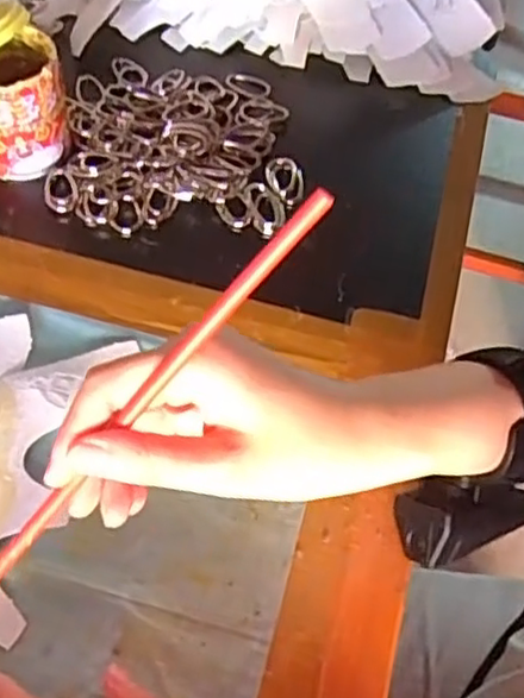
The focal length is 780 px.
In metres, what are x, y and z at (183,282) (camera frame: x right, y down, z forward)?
(-0.046, -0.039, 0.454)

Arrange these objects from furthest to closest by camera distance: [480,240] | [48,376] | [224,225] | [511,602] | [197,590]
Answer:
[480,240], [511,602], [224,225], [48,376], [197,590]

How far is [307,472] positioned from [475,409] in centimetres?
8.0

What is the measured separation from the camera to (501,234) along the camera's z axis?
5.404ft

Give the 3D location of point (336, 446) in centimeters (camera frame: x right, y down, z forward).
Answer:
(2.8, 3.6, 29.2)

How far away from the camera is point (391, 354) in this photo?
0.433 meters

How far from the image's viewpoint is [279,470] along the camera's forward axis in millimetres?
286

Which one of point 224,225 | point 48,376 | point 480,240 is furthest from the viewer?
point 480,240

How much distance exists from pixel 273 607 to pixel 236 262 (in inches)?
7.86

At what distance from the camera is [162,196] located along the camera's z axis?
0.485m

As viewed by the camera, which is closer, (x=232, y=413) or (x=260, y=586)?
(x=232, y=413)

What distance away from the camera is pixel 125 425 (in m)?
0.280

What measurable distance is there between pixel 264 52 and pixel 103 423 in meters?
0.386

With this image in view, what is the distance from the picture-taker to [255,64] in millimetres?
574

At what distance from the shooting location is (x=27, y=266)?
0.450m

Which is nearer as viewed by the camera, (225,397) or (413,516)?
(225,397)

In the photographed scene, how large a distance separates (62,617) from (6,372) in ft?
0.436

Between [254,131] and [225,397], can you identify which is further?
[254,131]

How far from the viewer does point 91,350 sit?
0.422 meters

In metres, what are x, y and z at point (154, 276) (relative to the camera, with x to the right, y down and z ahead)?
(-0.063, -0.043, 0.456)

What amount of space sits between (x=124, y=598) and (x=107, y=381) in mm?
126

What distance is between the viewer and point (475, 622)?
55.5 cm

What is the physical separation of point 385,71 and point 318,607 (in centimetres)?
38.8
